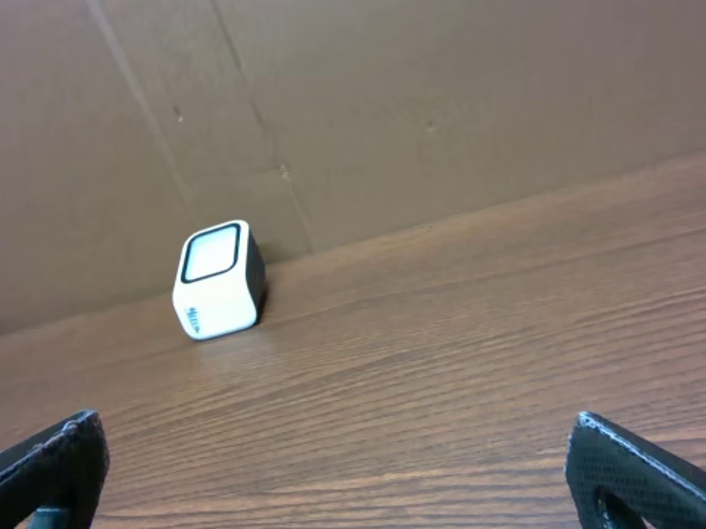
How far from the surface at (234, 181) is the surface at (349, 468)?
(A) 157mm
(B) 425mm
(C) 258mm
(D) 699mm
(B) 425mm

What's the depth of the surface at (303, 394) in this frame?
(A) 400mm
(B) 669mm
(C) 1122mm
(D) 238mm
(A) 400mm

Estimate, in the real 3D scene, the distance from the surface at (146, 34) to the surface at (214, 321).
(A) 122mm
(B) 348mm
(C) 206mm
(B) 348mm

The surface at (349, 468) or the surface at (578, 166): which one is farther away from the camera?
(A) the surface at (578, 166)
(B) the surface at (349, 468)
(A) the surface at (578, 166)

Guess how far the surface at (234, 181) is from the lens.
(A) 369mm
(B) 628mm
(C) 1070mm
(B) 628mm

Does the gap between the lens and the surface at (403, 71) exceed 820mm?
(A) Yes
(B) No
(B) No

What depth does the camera see the surface at (146, 34) at?
(A) 549mm
(B) 302mm
(C) 166mm
(A) 549mm

From the camera, how far is the surface at (214, 321)?
(A) 1082mm
(B) 2234mm
(C) 524mm
(D) 254mm
(C) 524mm

